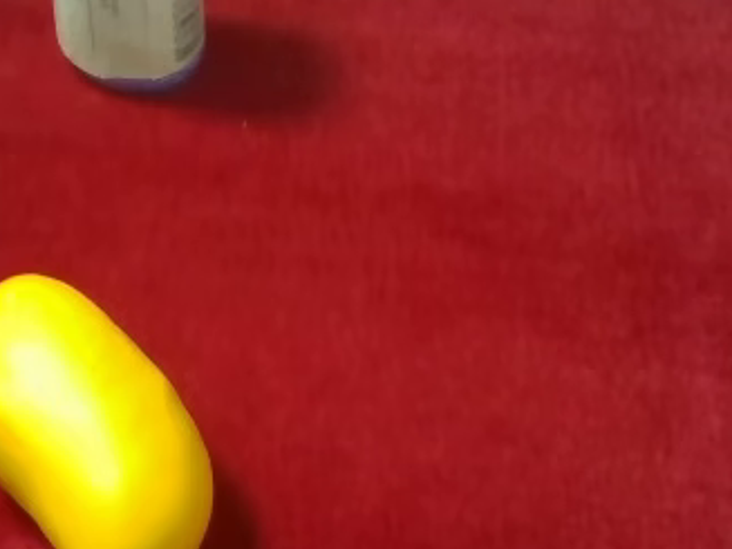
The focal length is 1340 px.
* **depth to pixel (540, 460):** 0.465 metres
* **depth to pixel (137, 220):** 0.531 metres
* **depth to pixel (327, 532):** 0.438 metres
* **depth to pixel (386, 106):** 0.592 metres
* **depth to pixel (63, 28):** 0.578 metres
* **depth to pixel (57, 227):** 0.525 metres
